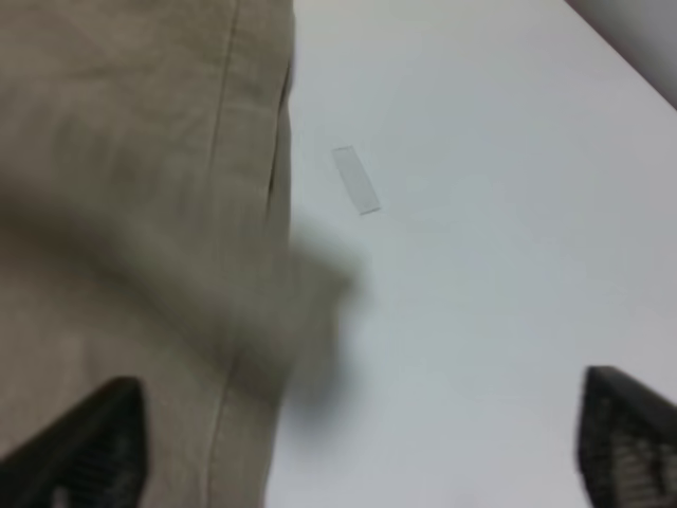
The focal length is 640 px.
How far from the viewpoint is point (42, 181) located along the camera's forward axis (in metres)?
0.205

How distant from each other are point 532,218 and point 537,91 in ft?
0.210

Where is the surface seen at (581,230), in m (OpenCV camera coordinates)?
(0.120, -0.014, 0.314)

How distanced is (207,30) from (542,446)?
22.3cm

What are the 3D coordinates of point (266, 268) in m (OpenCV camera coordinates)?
(-0.027, 0.004, 0.241)

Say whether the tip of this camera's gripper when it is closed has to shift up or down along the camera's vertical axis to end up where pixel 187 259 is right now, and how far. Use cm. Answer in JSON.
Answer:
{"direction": "up", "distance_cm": 3.0}

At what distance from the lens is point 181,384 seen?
0.717 ft

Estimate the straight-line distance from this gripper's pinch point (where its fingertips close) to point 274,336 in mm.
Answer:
121

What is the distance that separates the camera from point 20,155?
0.665 ft

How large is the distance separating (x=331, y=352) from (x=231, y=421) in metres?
0.048

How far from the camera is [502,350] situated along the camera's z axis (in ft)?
0.931

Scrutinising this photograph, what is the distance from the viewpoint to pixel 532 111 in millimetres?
310

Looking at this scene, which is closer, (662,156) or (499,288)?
(499,288)

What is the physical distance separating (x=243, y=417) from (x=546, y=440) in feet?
0.468

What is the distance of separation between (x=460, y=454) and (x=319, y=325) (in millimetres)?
83

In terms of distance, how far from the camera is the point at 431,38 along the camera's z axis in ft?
0.954

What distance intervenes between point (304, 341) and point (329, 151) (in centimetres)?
7.8

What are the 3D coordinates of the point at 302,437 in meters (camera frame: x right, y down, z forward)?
(-0.013, 0.067, 0.240)

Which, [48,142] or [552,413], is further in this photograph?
[552,413]

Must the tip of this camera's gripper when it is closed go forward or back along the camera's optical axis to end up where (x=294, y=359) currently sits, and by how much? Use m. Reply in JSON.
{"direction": "forward", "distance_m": 0.121}

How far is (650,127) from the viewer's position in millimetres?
344

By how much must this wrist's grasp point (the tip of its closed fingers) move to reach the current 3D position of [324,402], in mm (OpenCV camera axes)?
(-9, 25, 125)

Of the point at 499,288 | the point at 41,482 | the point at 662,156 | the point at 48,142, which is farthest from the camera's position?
the point at 662,156

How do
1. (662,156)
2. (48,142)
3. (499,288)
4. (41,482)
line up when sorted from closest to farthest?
(41,482) → (48,142) → (499,288) → (662,156)

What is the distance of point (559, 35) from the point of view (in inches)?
12.78

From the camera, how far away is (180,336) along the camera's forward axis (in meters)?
0.221
